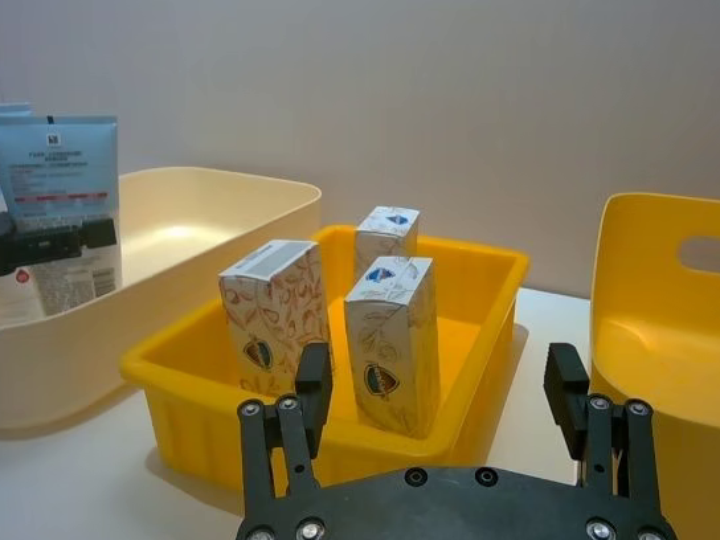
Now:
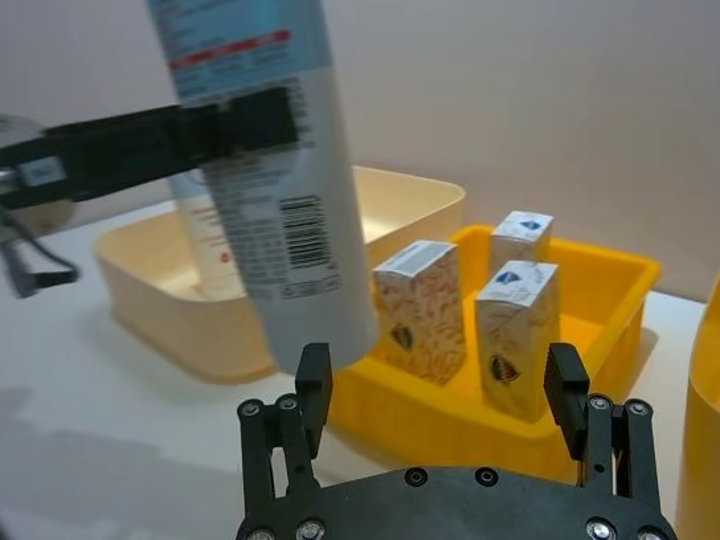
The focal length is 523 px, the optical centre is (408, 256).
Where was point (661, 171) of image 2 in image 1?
[520, 165]
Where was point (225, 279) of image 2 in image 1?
[22, 304]
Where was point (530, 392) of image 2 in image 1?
[411, 403]
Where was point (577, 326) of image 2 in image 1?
[452, 327]
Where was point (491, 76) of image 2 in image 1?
[346, 66]
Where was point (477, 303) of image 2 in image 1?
[347, 305]
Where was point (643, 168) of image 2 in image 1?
[504, 163]
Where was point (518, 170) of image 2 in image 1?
[378, 167]
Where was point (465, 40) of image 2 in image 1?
[316, 26]
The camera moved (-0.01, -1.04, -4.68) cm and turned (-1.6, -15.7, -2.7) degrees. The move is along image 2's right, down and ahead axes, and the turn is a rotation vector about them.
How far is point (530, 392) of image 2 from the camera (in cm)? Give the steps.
Same point in image 1: (411, 403)
Lens distortion: small
Without the rotation = (411, 403) rotated by (1.6, 15.7, 2.7) degrees = (551, 396)
Shift in x = 551 - 530 = 21 px
Pixels from centre = 551 - 408 = 143 px
Depth = (focal length · move right - pixels from centre · move ahead) / shift = (523 · (-0.01) - 143 · (-4.68)) / 21 = (-5.23 - (-669.24)) / 21 = 664.01 / 21 = 31.6 cm
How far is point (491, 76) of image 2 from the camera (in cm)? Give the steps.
Same point in image 1: (346, 66)
Lens distortion: small
Without the rotation = (346, 66) rotated by (1.6, 15.7, 2.7) degrees = (500, 48)
Shift in y = 48 - 76 = -28 px
Pixels from centre = 48 - 256 = -208 px
Depth = (focal length · move down - pixels from centre · move ahead) / shift = (523 · (-1.04) - (-208) · (-4.68)) / (-28) = (-543.92 - 973.44) / (-28) = -1517.36 / (-28) = 54.2 cm
